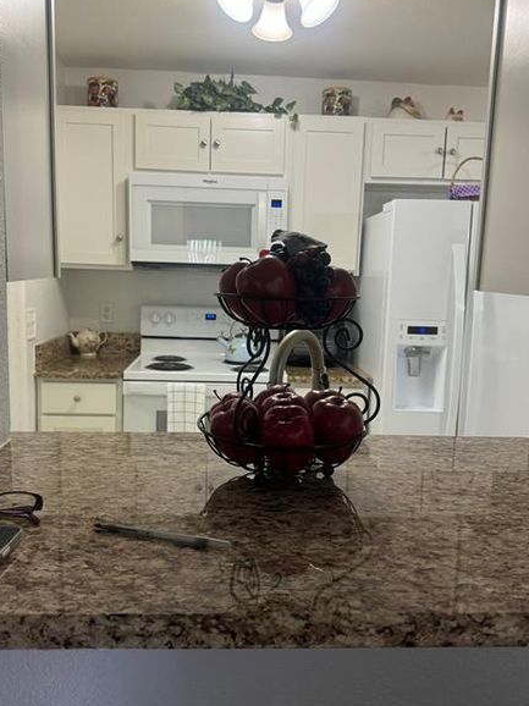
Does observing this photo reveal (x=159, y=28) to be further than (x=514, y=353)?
Yes

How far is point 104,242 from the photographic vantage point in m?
2.87

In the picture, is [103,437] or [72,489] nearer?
[72,489]

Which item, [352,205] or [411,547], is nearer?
[411,547]

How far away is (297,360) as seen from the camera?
2.99 meters

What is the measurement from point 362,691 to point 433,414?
1.81 metres

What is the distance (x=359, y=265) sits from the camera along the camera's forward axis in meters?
3.05

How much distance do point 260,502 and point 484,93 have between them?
3104 mm

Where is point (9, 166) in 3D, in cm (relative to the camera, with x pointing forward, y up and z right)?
(97, 31, -43)

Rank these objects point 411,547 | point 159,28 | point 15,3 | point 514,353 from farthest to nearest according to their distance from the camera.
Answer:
1. point 159,28
2. point 514,353
3. point 15,3
4. point 411,547

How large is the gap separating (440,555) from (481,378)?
5.91 feet

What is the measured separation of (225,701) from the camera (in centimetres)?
86

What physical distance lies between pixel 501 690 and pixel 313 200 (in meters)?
2.37

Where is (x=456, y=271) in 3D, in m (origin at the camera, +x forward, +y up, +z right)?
(2.48, 0.34, 0.80)

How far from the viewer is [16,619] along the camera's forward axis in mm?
503

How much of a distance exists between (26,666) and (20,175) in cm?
80

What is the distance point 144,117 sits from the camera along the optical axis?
9.19 ft

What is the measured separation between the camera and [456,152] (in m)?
2.90

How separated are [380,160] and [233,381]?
4.31 ft

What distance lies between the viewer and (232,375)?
106 inches

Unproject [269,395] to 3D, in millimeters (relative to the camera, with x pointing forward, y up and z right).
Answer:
(789, -56, 6)

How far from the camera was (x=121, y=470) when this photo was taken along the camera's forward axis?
2.89 feet

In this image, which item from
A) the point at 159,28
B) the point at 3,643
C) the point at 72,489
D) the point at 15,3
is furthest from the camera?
the point at 159,28
